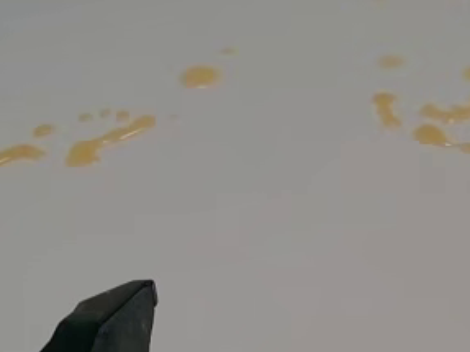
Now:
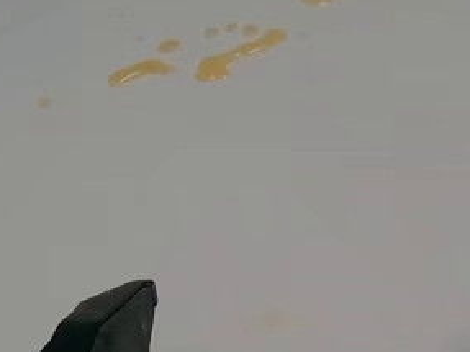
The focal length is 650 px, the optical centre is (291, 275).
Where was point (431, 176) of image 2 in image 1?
[322, 246]
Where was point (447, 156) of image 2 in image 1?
[338, 227]
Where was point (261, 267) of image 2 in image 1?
[158, 339]
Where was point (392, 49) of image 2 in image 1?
[287, 122]
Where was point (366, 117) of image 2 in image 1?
[262, 188]
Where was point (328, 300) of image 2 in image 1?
out of view
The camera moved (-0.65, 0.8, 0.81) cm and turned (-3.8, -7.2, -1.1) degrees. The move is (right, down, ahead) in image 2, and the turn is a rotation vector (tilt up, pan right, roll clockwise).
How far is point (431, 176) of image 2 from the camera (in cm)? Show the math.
Same point in image 1: (322, 246)
Lens distortion: small
With the camera's turn undone = (322, 246) rotated by (3.8, 7.2, 1.1) degrees = (406, 203)
Disparity in y = 203 - 176 = 27 px
Pixels from centre = 203 - 275 = -72 px
Depth = (focal length * move down - pixels from centre * move ahead) / disparity = (650 * 0.8 - (-72) * 0.81) / 27 = (520 - (-58.32)) / 27 = 578.32 / 27 = 21.4 cm
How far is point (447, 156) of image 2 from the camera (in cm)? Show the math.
Same point in image 1: (338, 227)
Lens distortion: small
With the camera's turn undone = (338, 227) rotated by (3.8, 7.2, 1.1) degrees = (423, 184)
Disparity in y = 184 - 156 = 28 px
Pixels from centre = 184 - 275 = -91 px
Depth = (focal length * move down - pixels from centre * move ahead) / disparity = (650 * 0.8 - (-91) * 0.81) / 28 = (520 - (-73.71)) / 28 = 593.71 / 28 = 21.2 cm
